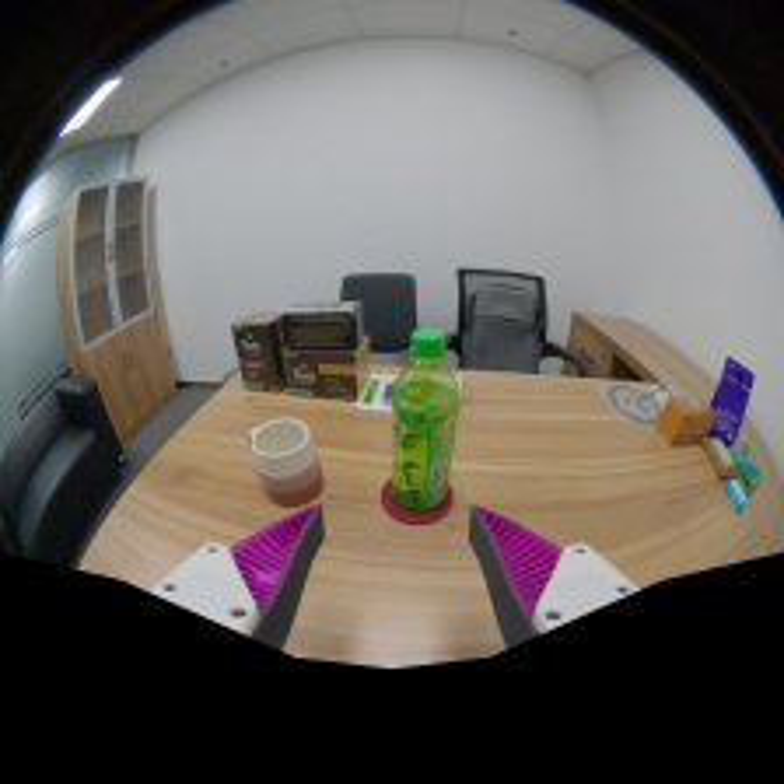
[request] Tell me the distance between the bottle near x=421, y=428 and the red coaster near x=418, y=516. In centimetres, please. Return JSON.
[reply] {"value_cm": 12.1}
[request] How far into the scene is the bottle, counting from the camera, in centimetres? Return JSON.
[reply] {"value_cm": 27.4}
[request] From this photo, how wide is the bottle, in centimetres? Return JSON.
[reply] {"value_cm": 5.8}
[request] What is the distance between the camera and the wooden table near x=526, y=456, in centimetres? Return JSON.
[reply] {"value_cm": 41.1}
